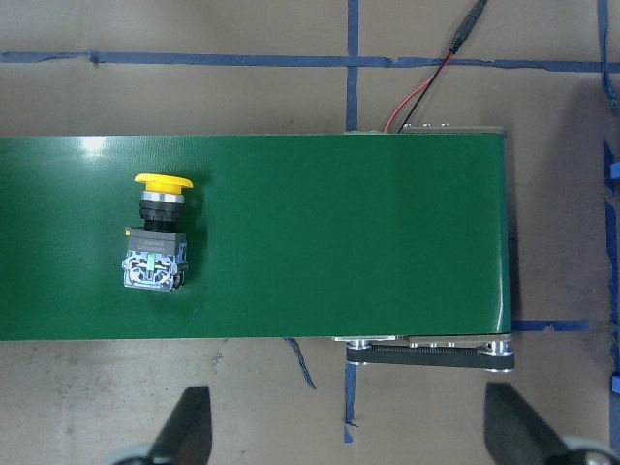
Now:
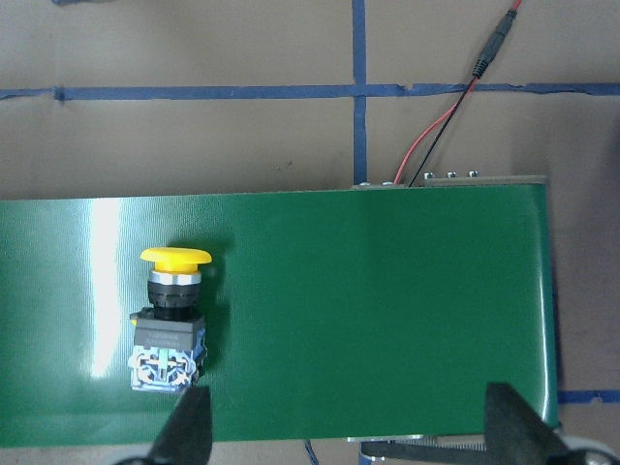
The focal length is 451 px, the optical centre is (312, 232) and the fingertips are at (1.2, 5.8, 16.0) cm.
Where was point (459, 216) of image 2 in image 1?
[430, 158]
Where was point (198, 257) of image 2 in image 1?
[182, 181]
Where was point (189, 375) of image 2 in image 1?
[172, 276]
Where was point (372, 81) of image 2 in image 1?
[363, 54]
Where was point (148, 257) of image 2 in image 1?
[141, 179]
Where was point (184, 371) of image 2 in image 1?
[168, 273]
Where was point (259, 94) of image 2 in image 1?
[266, 62]
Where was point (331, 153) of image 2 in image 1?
[327, 114]
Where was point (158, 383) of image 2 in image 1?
[146, 282]
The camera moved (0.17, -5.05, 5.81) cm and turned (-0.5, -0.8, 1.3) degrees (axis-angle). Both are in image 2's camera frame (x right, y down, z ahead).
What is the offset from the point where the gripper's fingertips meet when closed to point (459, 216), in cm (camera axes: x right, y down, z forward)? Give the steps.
Same point in image 1: (430, 158)
Lens distortion: small
With the camera's turn undone = (430, 158) rotated by (0.5, 0.8, -1.3) degrees = (435, 151)
Parallax in y = 151 - 216 = -65 px
Pixels from centre = 151 - 232 = -81 px
Depth = (focal length * move down - pixels from centre * move ahead) / parallax = (451 * (-5.05) - (-81) * 5.81) / (-65) = (-2277.55 - (-470.61)) / (-65) = -1806.94 / (-65) = 27.8 cm
Right of the camera = (x - centre x) * depth / focal length = (459 - 312) * 27.8 / 451 = 9.1 cm
Down from the camera = (y - centre y) * depth / focal length = (216 - 232) * 27.8 / 451 = -1.0 cm
From the fingertips = (right, down, depth) - fingertips = (9.1, -1.0, 27.8) - (1.2, 5.8, 16.0) = (7.9, -6.8, 11.8) cm
Would the fingertips close on that exact spot? no
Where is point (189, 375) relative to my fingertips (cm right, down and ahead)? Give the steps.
Same point in image 1: (172, 276)
Lens distortion: small
With the camera's turn undone = (172, 276) rotated by (0.5, 0.8, -1.3) degrees = (180, 275)
Parallax in y = 275 - 375 = -100 px
Pixels from centre = 275 - 232 = 43 px
Depth = (focal length * move down - pixels from centre * move ahead) / parallax = (451 * (-5.05) - 43 * 5.81) / (-100) = (-2277.55 - 249.83) / (-100) = -2527.38 / (-100) = 25.3 cm
Right of the camera = (x - centre x) * depth / focal length = (189 - 312) * 25.3 / 451 = -6.9 cm
Down from the camera = (y - centre y) * depth / focal length = (375 - 232) * 25.3 / 451 = 8.0 cm
From the fingertips = (right, down, depth) - fingertips = (-6.9, 8.0, 25.3) - (1.2, 5.8, 16.0) = (-8.1, 2.2, 9.3) cm
Would the fingertips close on that exact spot? no
